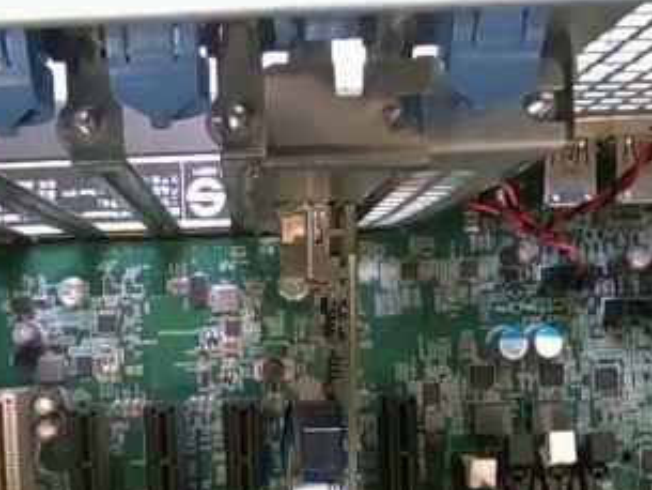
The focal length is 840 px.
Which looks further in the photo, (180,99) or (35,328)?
(35,328)

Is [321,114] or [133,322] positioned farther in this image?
[133,322]

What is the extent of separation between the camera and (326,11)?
2.97 inches

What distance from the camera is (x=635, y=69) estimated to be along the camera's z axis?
160 mm

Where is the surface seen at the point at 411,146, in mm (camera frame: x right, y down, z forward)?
(11, -13, 118)

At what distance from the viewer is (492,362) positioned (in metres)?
0.23

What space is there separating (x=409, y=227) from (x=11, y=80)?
141mm

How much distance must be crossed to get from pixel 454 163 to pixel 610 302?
0.379ft

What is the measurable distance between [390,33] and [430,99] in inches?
0.40

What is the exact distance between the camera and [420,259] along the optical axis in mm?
227

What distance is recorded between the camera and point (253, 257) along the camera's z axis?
0.22 meters

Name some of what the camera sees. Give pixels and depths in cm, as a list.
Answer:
- motherboard (140, 339): 21.8 cm

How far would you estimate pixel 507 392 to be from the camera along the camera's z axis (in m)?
0.23

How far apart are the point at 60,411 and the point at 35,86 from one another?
0.420ft

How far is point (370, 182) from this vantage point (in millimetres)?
145

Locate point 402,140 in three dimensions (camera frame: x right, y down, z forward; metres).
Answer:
(0.010, -0.014, 0.118)

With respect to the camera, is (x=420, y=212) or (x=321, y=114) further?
(x=420, y=212)

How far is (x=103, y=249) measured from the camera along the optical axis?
0.719ft
